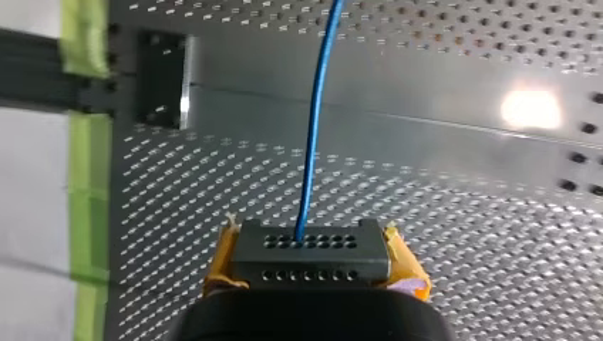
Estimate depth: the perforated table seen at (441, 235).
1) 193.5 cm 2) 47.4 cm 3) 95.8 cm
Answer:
2) 47.4 cm
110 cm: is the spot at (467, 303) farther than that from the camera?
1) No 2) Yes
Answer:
1) No
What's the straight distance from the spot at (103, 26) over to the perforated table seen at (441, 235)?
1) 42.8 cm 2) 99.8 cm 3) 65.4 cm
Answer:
1) 42.8 cm
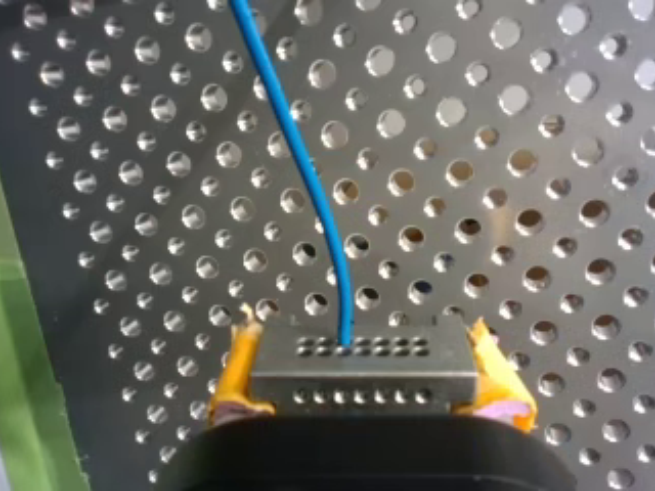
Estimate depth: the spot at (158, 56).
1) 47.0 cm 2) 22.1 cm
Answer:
2) 22.1 cm
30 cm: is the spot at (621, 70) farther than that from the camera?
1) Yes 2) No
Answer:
2) No
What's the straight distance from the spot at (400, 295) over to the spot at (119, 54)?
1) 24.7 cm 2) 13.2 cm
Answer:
2) 13.2 cm
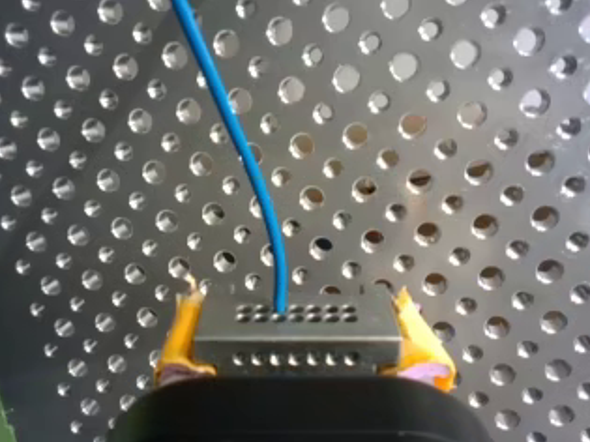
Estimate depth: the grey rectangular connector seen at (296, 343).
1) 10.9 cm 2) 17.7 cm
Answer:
1) 10.9 cm
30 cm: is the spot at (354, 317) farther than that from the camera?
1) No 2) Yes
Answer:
1) No
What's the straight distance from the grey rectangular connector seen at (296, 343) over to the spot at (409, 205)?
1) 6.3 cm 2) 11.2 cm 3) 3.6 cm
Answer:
2) 11.2 cm
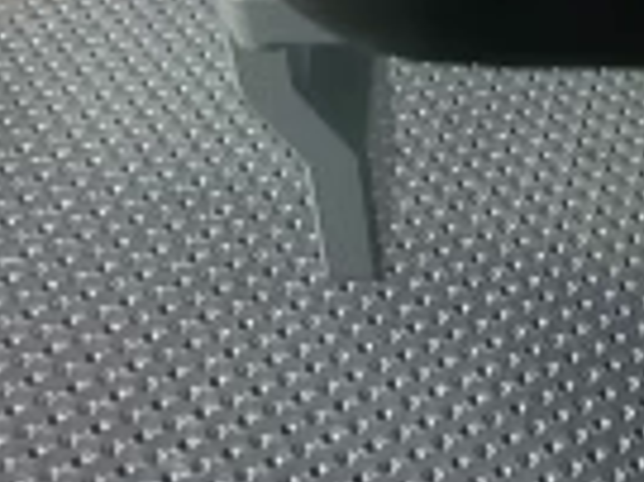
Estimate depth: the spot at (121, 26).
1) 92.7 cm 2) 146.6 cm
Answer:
1) 92.7 cm
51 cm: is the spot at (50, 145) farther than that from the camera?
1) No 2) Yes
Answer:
2) Yes
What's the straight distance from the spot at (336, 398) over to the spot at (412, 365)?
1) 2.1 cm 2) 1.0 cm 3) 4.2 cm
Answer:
3) 4.2 cm
